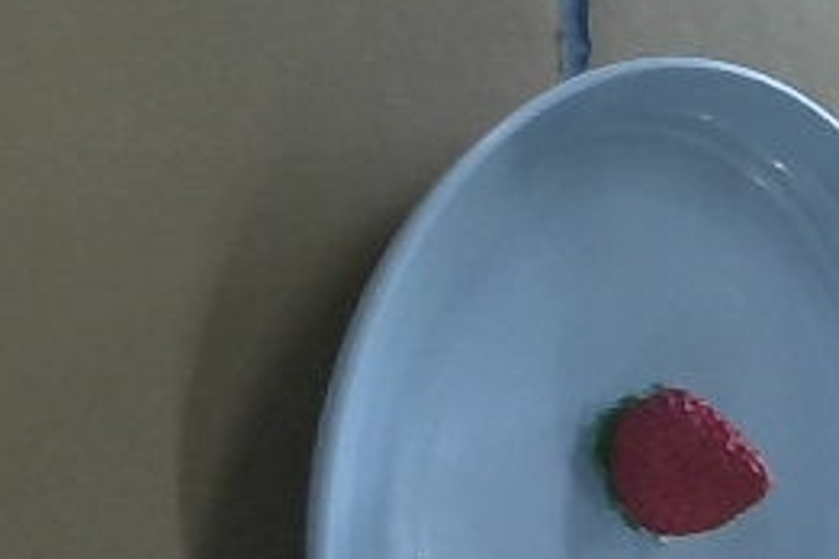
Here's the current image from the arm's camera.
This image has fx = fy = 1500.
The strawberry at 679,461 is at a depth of 34 centimetres.
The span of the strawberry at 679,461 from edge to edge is 3 centimetres.
